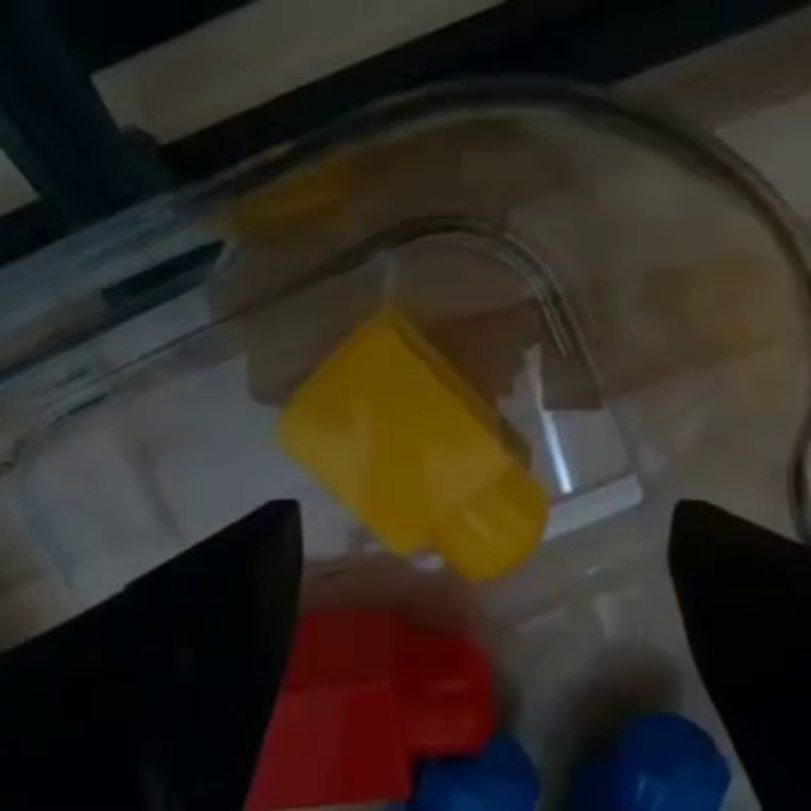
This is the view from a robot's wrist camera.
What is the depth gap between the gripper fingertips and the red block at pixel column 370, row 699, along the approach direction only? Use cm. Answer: 2.8 cm
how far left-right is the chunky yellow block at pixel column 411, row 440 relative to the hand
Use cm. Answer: Left: 1.4 cm
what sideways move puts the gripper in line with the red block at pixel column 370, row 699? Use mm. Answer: Left: 23 mm
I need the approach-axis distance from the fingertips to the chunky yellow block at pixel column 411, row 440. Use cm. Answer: 3.1 cm
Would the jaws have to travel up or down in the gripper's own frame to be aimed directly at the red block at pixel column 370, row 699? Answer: Down
